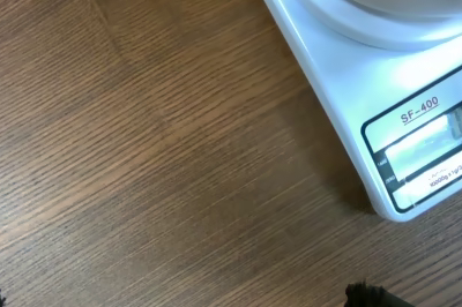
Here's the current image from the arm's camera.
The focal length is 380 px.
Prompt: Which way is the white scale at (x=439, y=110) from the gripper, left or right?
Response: Right.

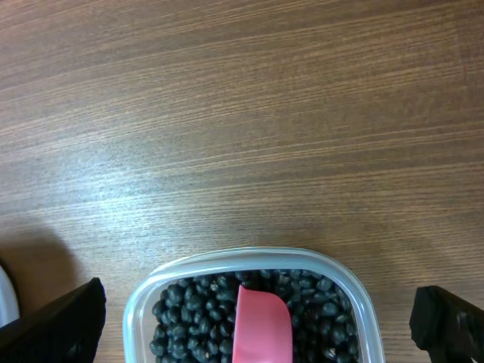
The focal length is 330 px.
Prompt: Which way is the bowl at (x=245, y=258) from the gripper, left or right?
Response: Left.

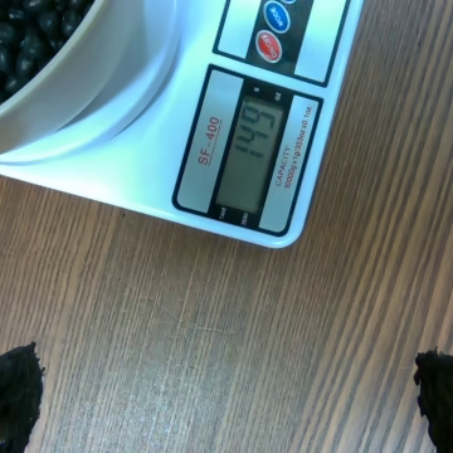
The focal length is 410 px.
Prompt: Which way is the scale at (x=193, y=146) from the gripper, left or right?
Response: Left.

